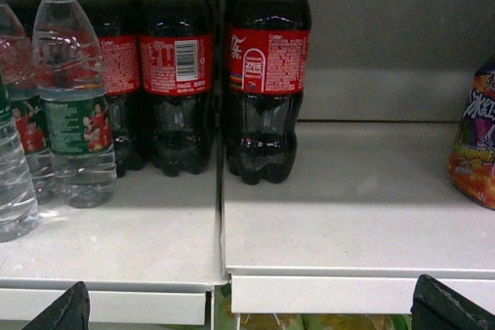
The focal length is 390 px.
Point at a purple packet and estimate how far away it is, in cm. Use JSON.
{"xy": [488, 127], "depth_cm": 37.6}
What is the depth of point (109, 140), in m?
0.398
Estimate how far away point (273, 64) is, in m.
0.373
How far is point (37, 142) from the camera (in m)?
0.387
